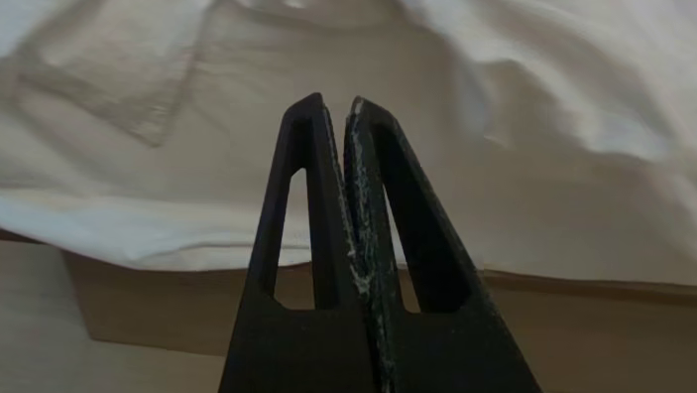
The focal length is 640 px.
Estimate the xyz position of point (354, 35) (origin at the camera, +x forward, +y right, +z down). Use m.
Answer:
(0.486, 0.004, -0.124)

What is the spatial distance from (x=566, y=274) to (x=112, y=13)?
0.445 metres

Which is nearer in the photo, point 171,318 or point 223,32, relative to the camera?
point 223,32

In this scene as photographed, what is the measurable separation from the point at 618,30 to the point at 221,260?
0.409m

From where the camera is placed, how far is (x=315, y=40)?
0.494 metres

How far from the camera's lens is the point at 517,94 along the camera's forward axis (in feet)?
1.118

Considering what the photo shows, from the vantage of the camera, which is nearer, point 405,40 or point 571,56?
point 571,56

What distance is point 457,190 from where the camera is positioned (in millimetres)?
552

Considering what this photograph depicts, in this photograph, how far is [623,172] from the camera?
1.122 feet

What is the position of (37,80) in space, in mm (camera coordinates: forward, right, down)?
(526, -269, -99)

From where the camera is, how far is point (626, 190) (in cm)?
35.6

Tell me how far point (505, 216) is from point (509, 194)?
0.024 metres

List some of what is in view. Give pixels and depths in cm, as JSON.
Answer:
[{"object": "bed", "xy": [650, 350], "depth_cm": 74.1}]

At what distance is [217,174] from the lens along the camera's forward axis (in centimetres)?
58.6

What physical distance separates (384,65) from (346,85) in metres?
0.035

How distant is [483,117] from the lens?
36.8cm

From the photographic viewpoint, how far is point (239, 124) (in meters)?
0.548
